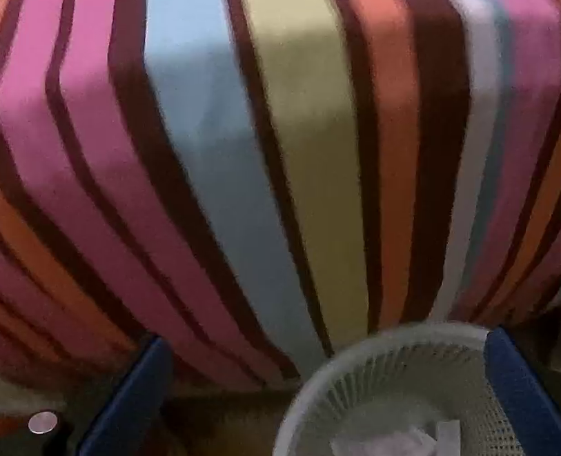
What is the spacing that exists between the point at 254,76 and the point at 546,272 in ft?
0.930

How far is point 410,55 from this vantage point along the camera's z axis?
141 millimetres

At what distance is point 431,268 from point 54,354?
26.2 centimetres

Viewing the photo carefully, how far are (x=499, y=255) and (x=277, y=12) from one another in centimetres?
20.4

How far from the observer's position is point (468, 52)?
14.2 centimetres

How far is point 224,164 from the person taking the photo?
0.162m

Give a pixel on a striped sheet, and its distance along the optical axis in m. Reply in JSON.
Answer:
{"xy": [299, 87], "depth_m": 0.145}

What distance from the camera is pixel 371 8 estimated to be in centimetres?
13.6

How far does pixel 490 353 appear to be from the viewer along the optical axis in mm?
102

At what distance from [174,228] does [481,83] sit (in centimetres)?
14.3

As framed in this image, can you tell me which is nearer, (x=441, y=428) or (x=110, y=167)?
(x=110, y=167)

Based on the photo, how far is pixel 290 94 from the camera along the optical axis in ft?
0.479

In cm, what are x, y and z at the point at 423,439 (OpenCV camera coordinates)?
(17.9, 27.6, 47.8)

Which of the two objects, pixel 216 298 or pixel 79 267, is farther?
pixel 216 298

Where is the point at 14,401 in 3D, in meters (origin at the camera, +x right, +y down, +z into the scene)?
(-0.260, 0.164, 0.324)

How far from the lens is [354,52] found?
140 mm

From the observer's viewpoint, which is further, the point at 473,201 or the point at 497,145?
the point at 473,201

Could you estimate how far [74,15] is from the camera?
0.482 ft
